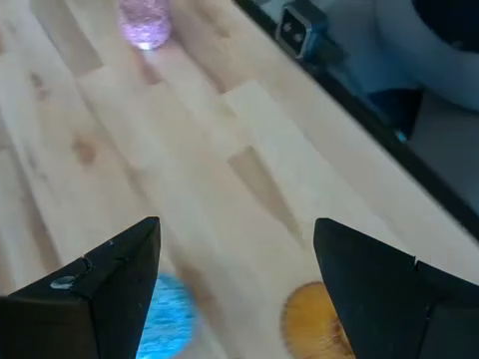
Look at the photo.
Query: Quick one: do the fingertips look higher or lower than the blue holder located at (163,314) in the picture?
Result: higher
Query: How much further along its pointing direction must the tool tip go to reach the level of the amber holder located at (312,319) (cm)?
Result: 12.9 centimetres
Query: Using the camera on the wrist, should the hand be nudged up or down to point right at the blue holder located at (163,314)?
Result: down
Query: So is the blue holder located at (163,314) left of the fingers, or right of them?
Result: left
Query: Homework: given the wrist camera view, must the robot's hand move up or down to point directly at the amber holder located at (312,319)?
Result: down
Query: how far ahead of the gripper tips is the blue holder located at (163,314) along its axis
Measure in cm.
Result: 10.9 centimetres
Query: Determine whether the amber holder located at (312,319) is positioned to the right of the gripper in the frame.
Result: yes
